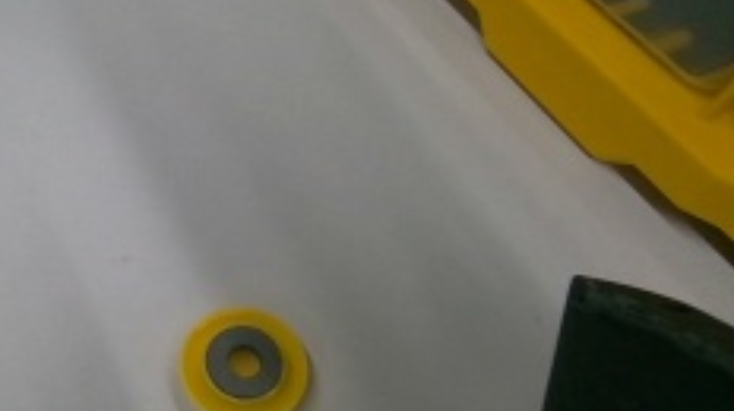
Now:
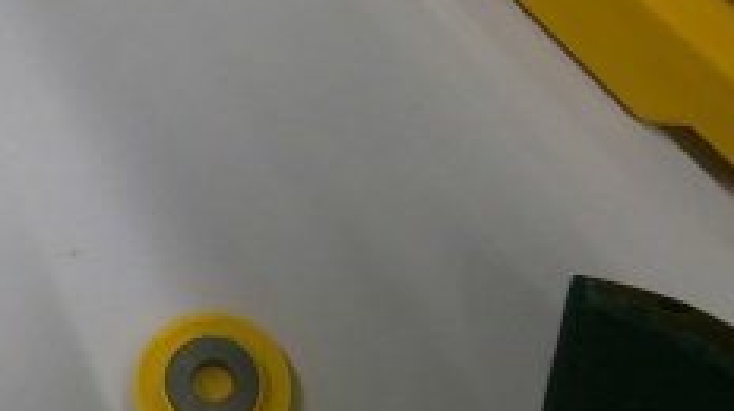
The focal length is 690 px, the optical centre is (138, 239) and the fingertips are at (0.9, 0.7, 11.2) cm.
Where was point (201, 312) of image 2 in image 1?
[233, 307]
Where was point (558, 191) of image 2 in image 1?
[527, 215]
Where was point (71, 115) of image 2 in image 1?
[114, 144]
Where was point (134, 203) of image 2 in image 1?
[172, 219]
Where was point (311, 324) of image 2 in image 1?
[326, 321]
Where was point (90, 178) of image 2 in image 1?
[132, 197]
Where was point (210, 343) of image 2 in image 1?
[242, 331]
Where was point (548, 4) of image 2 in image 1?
[519, 61]
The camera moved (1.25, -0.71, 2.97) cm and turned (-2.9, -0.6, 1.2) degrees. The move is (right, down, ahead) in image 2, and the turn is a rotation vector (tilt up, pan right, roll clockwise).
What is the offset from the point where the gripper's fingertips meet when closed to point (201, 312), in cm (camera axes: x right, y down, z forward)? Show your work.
Match in image 1: (233, 307)
Lens distortion: small
Without the rotation = (233, 307) rotated by (2.9, 0.6, -1.2) degrees = (241, 270)
Parallax in y = 270 − 312 = -42 px
Pixels from centre = 270 − 239 = 31 px
Depth = (focal length × move down − pixels from centre × move ahead) ÷ parallax = (690 × (-0.71) − 31 × 2.97) ÷ (-42) = (-489.9 − 92.07) ÷ (-42) = -581.97 ÷ (-42) = 13.9 cm
Right of the camera = (x − centre x) × depth ÷ focal length = (201 − 138) × 13.9 ÷ 690 = 1.3 cm
Down from the camera = (y − centre y) × depth ÷ focal length = (312 − 239) × 13.9 ÷ 690 = 1.5 cm
From the fingertips = (right, down, depth) − fingertips = (1.3, 1.5, 13.9) − (0.9, 0.7, 11.2) = (0.4, 0.8, 2.7) cm
Between the fingers? no
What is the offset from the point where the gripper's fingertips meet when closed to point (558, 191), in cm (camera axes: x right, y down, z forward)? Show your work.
Match in image 1: (527, 215)
Lens distortion: small
Without the rotation = (527, 215) rotated by (2.9, 0.6, -1.2) degrees = (537, 171)
Parallax in x = 537 − 558 = -21 px
Pixels from centre = 537 − 138 = 399 px
Depth = (focal length × move right − pixels from centre × move ahead) ÷ parallax = (690 × 1.25 − 399 × 2.97) ÷ (-21) = (862.5 − 1185.03) ÷ (-21) = -322.53 ÷ (-21) = 15.4 cm
Right of the camera = (x − centre x) × depth ÷ focal length = (558 − 138) × 15.4 ÷ 690 = 9.4 cm
Down from the camera = (y − centre y) × depth ÷ focal length = (191 − 239) × 15.4 ÷ 690 = -1.1 cm
From the fingertips = (right, down, depth) − fingertips = (9.4, -1.1, 15.4) − (0.9, 0.7, 11.2) = (8.5, -1.8, 4.2) cm
Between the fingers? no
